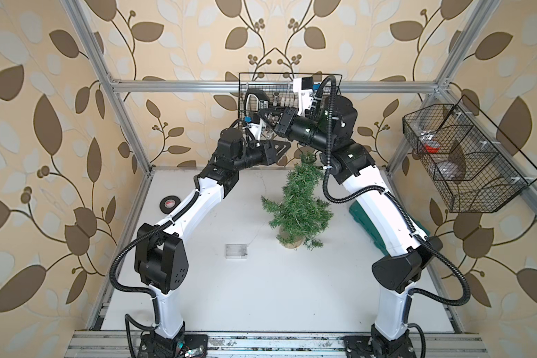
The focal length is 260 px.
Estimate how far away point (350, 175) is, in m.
0.51
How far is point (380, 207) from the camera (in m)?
0.50
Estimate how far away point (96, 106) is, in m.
0.90
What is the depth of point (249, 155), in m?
0.70
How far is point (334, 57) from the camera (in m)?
0.87
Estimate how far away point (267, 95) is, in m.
0.85
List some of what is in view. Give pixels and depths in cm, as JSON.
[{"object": "aluminium frame post", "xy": [138, 159], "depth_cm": 120.2}]
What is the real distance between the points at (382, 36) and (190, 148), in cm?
84.4
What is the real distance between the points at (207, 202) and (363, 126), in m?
0.83
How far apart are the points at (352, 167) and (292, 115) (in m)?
0.17
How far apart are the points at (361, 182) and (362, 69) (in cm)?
59.3
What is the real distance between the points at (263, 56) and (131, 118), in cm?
60.3
